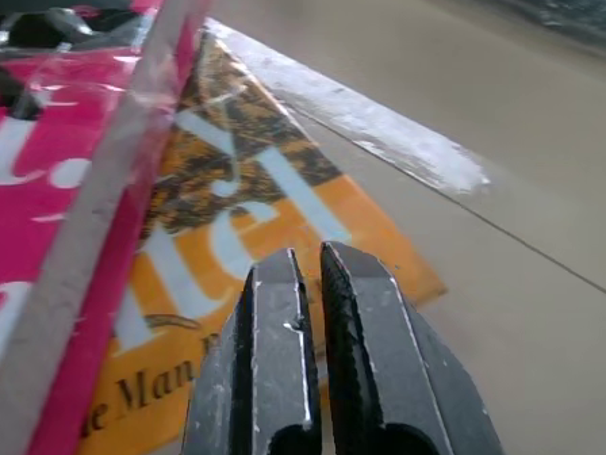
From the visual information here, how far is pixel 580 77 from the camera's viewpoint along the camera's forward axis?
207mm

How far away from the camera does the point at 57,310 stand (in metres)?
0.09

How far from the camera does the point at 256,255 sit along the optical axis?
11.9cm

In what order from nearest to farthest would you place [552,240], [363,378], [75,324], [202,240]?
[363,378] → [75,324] → [202,240] → [552,240]

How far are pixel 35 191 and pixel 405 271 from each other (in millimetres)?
80

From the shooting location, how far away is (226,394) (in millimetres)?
65

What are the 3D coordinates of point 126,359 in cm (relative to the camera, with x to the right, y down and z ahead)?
(-3.3, 2.5, 9.9)

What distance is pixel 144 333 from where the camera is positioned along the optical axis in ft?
0.34

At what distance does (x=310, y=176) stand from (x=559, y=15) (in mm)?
139

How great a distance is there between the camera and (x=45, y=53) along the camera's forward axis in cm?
10.7

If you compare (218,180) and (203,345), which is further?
(218,180)

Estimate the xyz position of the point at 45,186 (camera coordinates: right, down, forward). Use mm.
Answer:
(-45, -7, 89)

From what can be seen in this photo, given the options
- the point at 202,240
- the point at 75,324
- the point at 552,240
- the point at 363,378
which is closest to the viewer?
the point at 363,378

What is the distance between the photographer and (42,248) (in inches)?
3.41

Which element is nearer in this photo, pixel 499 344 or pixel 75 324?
pixel 75 324

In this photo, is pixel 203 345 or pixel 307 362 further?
pixel 203 345

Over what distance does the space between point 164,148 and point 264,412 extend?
0.09 m

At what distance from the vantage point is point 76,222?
9.2cm

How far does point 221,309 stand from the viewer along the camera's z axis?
0.11 meters

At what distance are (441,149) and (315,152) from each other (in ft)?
0.17

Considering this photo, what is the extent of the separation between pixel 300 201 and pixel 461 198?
56 millimetres

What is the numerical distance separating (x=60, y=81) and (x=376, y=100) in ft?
0.38

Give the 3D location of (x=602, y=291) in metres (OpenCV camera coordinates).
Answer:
(0.077, 0.016, 0.144)
